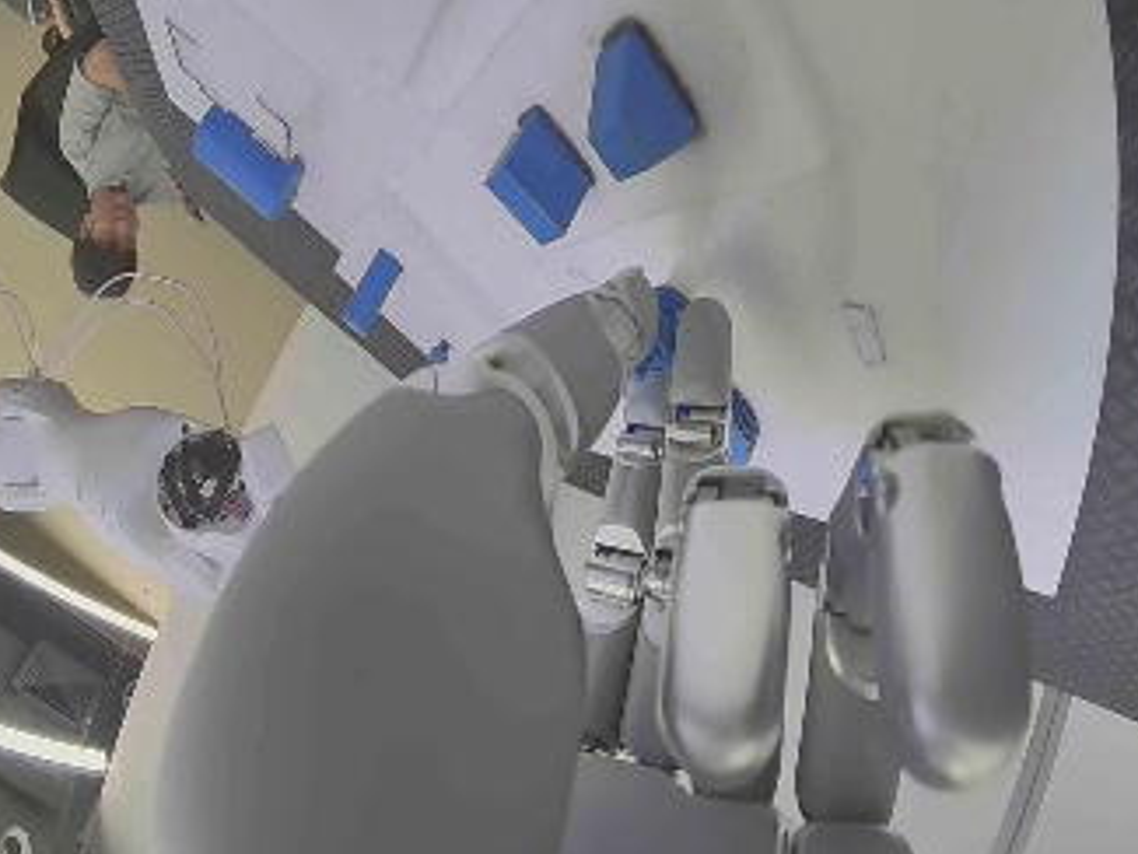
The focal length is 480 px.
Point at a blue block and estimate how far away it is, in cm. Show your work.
Position in the image: (642, 113)
Edges: (600, 59), (664, 155)
Size in pixels = √((664 - 600)² + (155 - 59)²) = 115 px
Real size ≈ 2.0 cm
Distance = focal length × real size / size in pixels = 480 × 2.0 / 115 = 8.3 cm
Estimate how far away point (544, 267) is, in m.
0.180
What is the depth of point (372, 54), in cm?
11.7
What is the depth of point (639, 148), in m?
0.079
